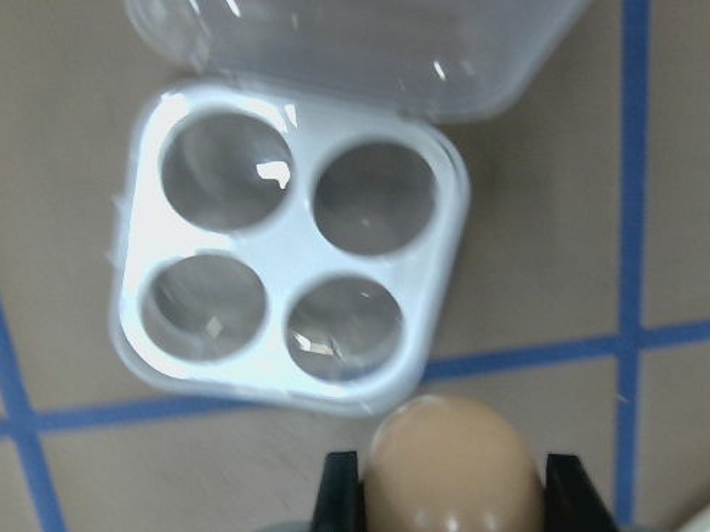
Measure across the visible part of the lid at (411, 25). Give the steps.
Real span ≈ 14.6 cm
Edge pixels: (134, 25), (567, 25)
Span in pixels = 567 - 134 = 433 px
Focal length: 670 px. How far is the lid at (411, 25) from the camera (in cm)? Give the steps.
Distance from the camera = focal length * real span / span in pixels = 670 * 14.6 / 433 = 22.6 cm
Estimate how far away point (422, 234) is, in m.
0.223
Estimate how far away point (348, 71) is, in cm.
22.4
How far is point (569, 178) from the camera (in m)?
0.248
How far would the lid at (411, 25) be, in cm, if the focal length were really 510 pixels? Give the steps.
Distance from the camera = focal length * real span / span in pixels = 510 * 14.6 / 433 = 17.2 cm
